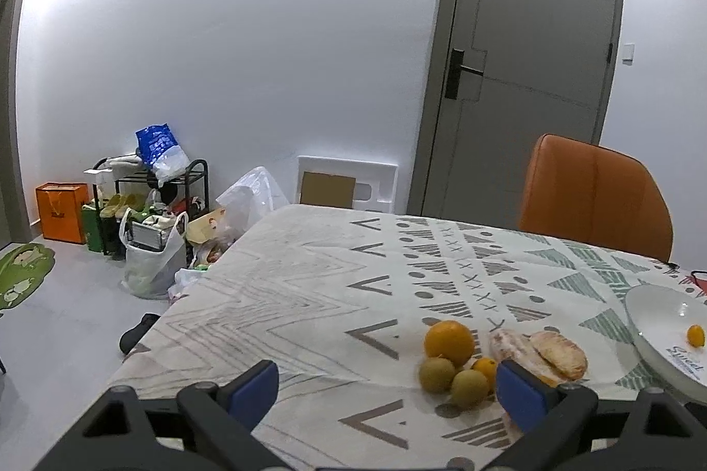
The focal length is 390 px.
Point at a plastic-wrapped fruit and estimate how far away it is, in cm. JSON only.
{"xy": [437, 372], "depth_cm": 26.3}
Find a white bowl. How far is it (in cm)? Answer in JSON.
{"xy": [660, 315], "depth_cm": 38.4}
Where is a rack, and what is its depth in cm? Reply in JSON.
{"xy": [199, 168], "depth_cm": 168.9}
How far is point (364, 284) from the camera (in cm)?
38.9
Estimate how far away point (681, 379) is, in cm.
25.9
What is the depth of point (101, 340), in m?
1.214
